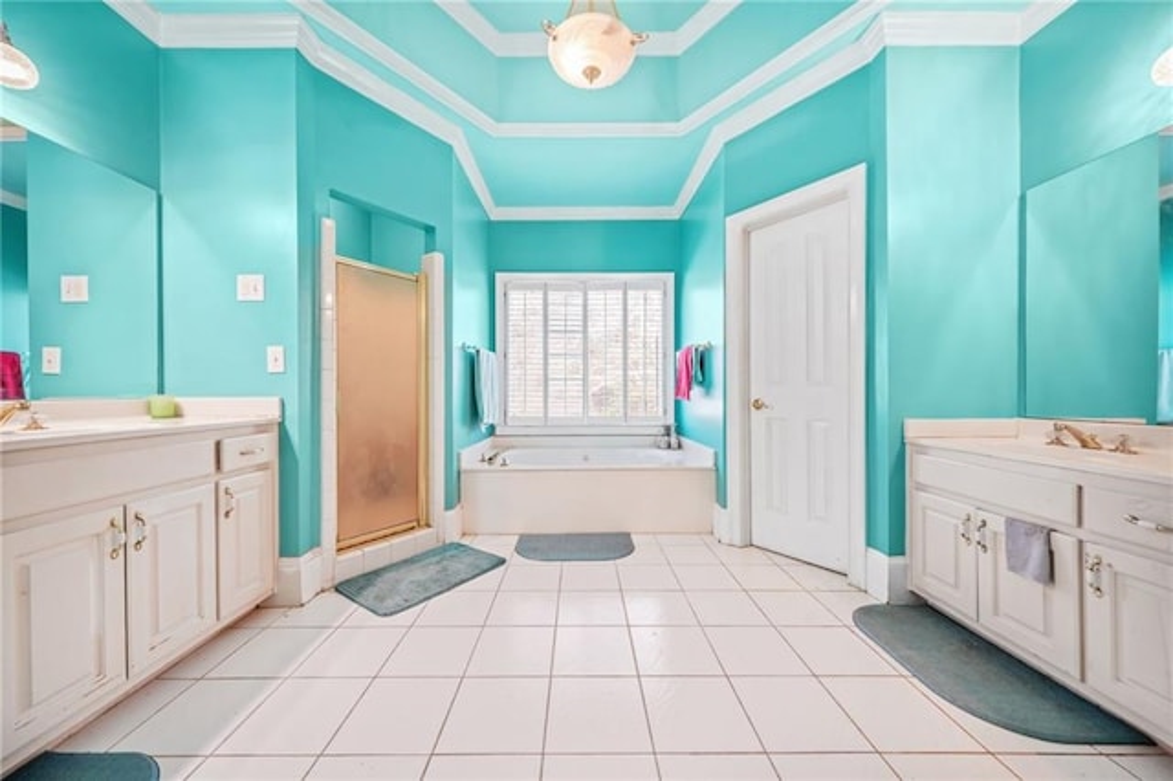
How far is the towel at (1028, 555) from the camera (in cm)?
159.8
